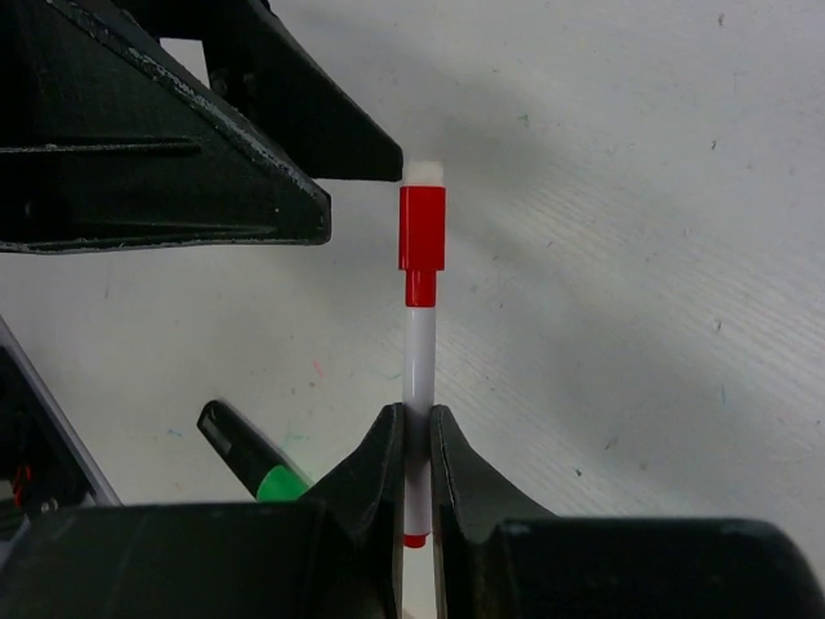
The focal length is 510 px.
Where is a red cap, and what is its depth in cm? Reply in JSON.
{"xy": [422, 239], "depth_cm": 14.2}
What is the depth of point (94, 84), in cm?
11.3
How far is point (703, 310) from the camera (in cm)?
20.8
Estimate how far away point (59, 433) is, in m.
0.426
